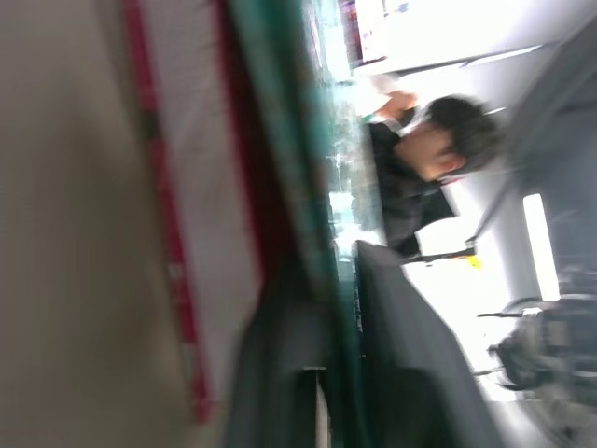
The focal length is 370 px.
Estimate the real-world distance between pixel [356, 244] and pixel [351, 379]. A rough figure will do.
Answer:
~0.03 meters
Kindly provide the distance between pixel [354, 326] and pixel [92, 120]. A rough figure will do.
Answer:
~0.09 meters
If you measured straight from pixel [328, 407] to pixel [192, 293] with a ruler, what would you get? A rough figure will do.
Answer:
~0.07 meters
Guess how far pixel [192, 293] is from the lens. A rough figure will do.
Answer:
~0.12 meters
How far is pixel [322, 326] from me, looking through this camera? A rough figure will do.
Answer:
~0.06 meters
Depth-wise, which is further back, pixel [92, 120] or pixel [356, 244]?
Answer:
pixel [92, 120]
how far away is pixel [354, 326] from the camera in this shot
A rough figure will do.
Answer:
~0.07 meters
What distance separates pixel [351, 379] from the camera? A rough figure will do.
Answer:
~0.07 meters
